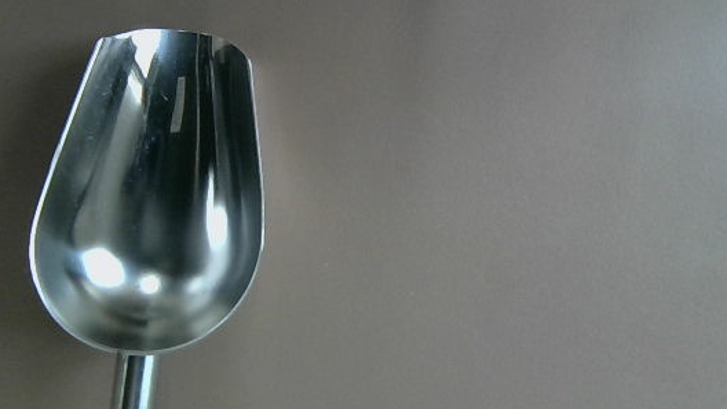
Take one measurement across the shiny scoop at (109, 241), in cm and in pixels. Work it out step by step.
Physical size ≈ 9.4 cm
Endpoints: (34, 217), (248, 286)
Size in pixels = √((248 - 34)² + (286 - 217)²) = 225 px
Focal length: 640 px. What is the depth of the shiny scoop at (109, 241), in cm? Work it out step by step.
Depth = focal length · physical size / size in pixels = 640 · 9.4 / 225 = 26.7 cm
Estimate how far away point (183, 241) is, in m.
0.29
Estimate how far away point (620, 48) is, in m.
0.33
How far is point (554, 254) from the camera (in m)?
0.33
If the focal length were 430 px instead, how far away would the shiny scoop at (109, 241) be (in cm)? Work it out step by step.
Depth = focal length · physical size / size in pixels = 430 · 9.4 / 225 = 18.0 cm
